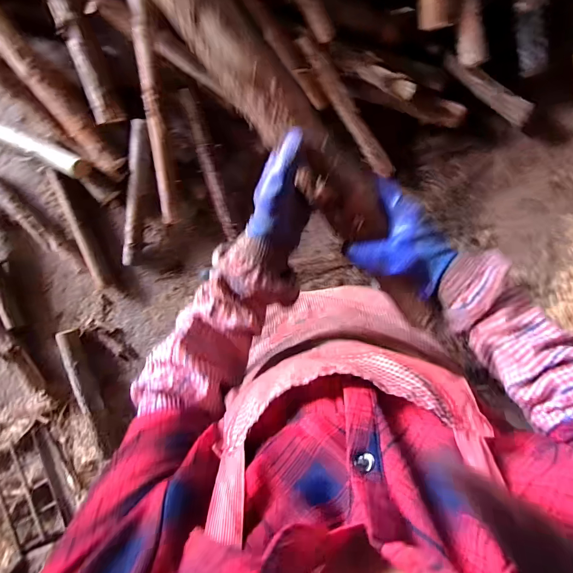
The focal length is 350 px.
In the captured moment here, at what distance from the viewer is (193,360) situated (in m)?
0.361

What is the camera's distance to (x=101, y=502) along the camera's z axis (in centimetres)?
24.5

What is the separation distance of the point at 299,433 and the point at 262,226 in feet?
0.724

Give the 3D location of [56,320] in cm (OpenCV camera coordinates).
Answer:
(-95.5, 14.2, 146.0)

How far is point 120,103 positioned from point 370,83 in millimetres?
817

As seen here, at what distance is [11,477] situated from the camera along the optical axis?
1638 mm

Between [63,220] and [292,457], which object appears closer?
[292,457]

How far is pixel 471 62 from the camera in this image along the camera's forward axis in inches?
44.51

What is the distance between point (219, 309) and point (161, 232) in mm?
1038

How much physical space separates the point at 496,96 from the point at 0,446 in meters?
2.476

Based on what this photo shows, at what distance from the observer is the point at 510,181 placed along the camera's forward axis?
1.279m

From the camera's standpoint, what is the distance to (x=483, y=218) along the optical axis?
1309 mm

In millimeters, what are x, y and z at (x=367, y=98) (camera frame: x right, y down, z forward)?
(270, -624, 1170)

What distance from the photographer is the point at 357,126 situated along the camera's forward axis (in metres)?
1.190

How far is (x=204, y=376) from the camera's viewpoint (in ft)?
1.177

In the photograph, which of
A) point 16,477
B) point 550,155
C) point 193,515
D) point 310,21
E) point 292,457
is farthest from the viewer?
point 16,477

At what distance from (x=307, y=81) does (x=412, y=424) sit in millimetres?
1157

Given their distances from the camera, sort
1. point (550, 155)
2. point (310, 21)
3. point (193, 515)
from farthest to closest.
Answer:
point (550, 155) → point (310, 21) → point (193, 515)

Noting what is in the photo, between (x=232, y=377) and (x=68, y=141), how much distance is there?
1.169 metres

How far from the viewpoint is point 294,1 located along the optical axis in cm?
101.6

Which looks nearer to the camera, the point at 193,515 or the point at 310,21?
the point at 193,515

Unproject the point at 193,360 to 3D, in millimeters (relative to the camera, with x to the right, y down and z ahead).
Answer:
(-95, 75, 361)

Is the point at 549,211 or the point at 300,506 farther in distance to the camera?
the point at 549,211
